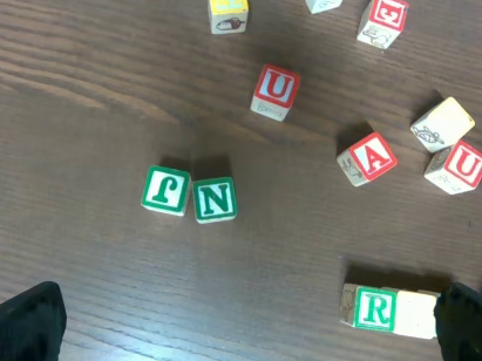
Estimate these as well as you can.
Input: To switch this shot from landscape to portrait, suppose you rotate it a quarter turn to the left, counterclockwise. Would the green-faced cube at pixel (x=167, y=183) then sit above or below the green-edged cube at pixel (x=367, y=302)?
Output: Below.
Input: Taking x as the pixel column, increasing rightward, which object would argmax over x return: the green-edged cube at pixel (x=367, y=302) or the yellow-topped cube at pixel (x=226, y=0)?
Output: The green-edged cube.
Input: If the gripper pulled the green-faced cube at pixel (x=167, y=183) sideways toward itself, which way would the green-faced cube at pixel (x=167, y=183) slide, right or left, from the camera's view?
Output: Right.
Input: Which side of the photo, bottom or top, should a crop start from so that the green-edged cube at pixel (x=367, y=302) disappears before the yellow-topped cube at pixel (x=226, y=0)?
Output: Bottom.
